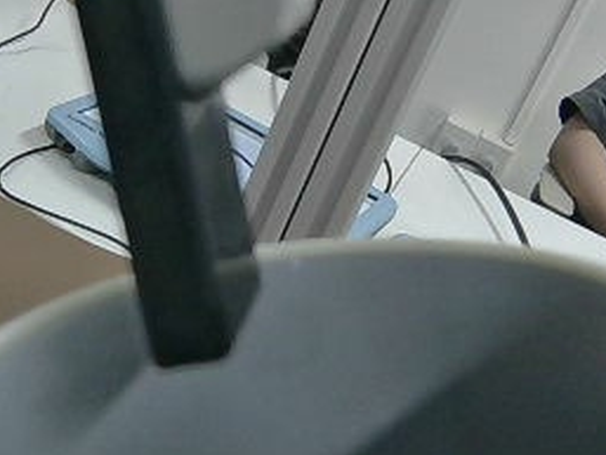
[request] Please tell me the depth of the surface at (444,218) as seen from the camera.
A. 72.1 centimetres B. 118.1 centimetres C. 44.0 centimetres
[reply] B.
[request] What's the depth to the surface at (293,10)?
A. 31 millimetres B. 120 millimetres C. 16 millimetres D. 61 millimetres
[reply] B.
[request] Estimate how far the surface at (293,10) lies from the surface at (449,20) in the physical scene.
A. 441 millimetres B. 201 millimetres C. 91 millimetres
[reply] A.
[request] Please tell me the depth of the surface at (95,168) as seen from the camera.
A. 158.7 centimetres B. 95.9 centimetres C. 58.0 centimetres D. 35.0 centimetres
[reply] B.
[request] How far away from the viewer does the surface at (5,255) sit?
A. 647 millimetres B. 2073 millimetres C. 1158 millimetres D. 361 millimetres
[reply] A.
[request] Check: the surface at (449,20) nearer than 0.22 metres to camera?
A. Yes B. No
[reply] B.
